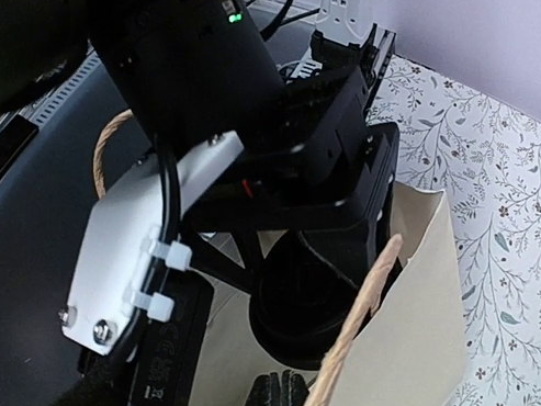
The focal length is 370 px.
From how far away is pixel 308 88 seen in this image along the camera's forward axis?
13.6 cm

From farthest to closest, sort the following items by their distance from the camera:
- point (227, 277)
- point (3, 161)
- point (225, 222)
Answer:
point (3, 161) > point (227, 277) > point (225, 222)

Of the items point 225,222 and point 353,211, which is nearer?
point 353,211

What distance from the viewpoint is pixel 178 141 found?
0.119m

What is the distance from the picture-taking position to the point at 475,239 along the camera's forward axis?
1.508ft

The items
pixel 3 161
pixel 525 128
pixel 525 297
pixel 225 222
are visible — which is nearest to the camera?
pixel 225 222

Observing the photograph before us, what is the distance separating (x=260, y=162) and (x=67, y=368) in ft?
1.371

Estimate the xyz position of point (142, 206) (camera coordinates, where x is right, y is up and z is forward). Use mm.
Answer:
(-35, -1, 99)

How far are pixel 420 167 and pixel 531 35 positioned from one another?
0.342 meters

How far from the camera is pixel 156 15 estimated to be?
99 millimetres

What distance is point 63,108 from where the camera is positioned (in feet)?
1.822

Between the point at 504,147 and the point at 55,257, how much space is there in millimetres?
699

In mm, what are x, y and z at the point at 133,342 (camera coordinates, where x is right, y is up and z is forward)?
(-33, -33, 81)

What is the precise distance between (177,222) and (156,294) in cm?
1.9

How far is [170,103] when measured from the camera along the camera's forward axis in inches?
4.45

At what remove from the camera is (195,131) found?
0.385ft

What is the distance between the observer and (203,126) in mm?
117

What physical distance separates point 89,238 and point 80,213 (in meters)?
0.412

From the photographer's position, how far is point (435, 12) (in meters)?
0.572

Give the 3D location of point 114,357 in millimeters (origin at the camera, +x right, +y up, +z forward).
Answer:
(-37, -36, 78)

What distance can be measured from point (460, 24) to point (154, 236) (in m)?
0.689

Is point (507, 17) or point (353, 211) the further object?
point (507, 17)
